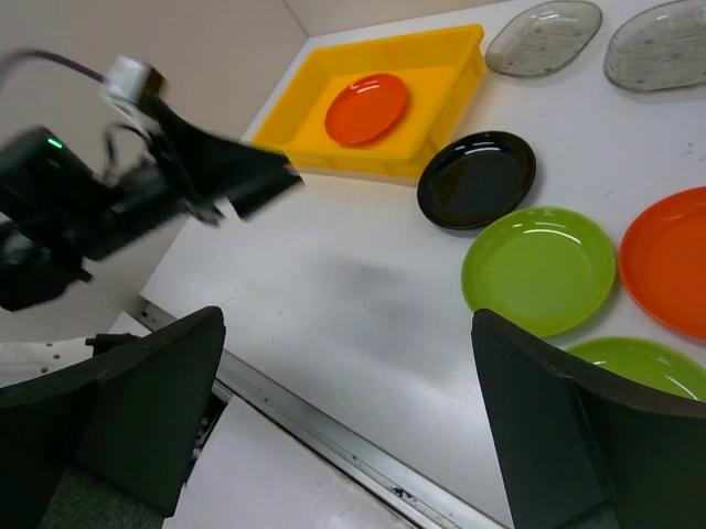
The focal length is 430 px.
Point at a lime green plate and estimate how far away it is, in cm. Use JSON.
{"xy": [541, 265], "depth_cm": 45.4}
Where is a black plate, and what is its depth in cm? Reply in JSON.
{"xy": [474, 182], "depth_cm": 54.8}
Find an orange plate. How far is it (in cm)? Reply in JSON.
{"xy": [663, 247], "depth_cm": 39.9}
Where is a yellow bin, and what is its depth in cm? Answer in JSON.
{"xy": [439, 65], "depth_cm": 70.0}
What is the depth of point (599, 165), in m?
0.476
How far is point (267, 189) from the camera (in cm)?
44.4
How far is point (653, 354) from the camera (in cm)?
35.8
